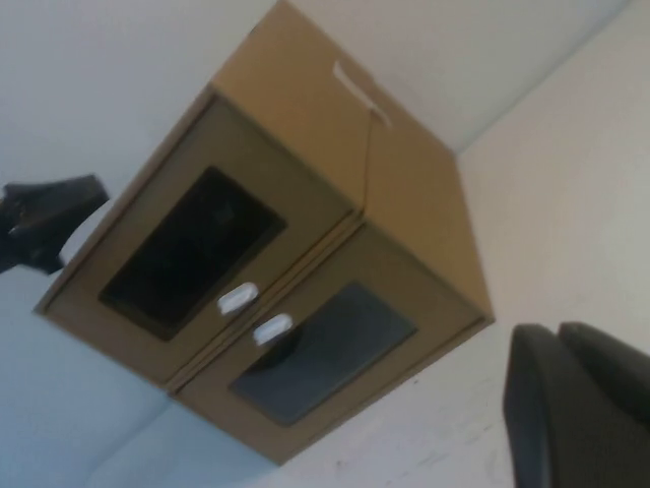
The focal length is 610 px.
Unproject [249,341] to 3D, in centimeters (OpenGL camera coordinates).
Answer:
(-5.8, -7.8, -53.2)

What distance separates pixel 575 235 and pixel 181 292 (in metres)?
0.318

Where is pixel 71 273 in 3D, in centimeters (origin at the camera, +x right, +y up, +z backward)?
(-20.1, -1.9, -50.6)

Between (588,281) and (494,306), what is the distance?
0.087 m

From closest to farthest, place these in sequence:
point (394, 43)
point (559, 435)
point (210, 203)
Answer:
1. point (559, 435)
2. point (210, 203)
3. point (394, 43)

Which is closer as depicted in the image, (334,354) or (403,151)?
(334,354)

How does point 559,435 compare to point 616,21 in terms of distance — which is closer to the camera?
point 559,435

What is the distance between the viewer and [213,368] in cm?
55.6

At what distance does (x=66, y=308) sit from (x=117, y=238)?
0.309ft

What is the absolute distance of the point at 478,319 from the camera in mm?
495

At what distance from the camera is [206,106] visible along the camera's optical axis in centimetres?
41.4

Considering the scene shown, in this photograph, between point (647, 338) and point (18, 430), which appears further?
point (18, 430)

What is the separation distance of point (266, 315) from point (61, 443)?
0.651 metres

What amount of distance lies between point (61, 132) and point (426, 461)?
58.1cm

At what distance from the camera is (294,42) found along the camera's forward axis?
0.604m

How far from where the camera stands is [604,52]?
2.089 ft

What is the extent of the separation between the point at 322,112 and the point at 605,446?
1.564 feet

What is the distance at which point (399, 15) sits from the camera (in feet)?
2.313

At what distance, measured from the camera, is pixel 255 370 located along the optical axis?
0.554 meters

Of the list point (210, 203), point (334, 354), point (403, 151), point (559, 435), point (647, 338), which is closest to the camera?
point (559, 435)

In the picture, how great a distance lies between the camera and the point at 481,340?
49.3 cm

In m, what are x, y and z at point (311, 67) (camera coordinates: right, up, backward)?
(-0.005, 0.175, -0.588)

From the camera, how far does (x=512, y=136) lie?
27.05 inches
